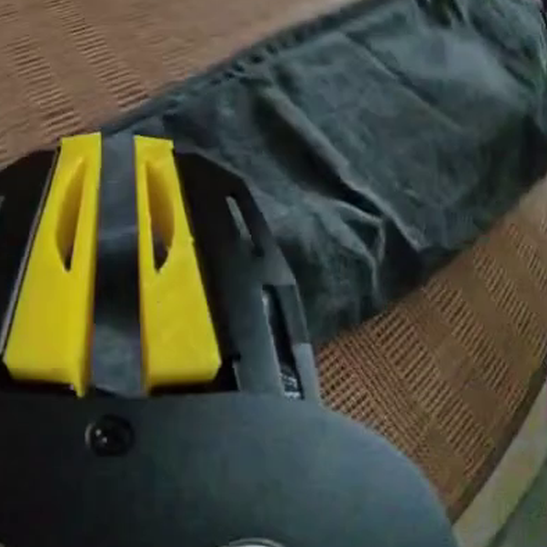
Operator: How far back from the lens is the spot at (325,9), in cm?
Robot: 43.4 cm
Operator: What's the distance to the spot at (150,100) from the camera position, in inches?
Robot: 12.1 in
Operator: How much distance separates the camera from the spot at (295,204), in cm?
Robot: 33.4 cm
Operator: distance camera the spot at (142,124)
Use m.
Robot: 0.297 m
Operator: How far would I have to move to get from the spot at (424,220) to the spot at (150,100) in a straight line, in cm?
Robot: 28.2 cm
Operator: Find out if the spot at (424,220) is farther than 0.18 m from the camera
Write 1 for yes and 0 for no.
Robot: 1
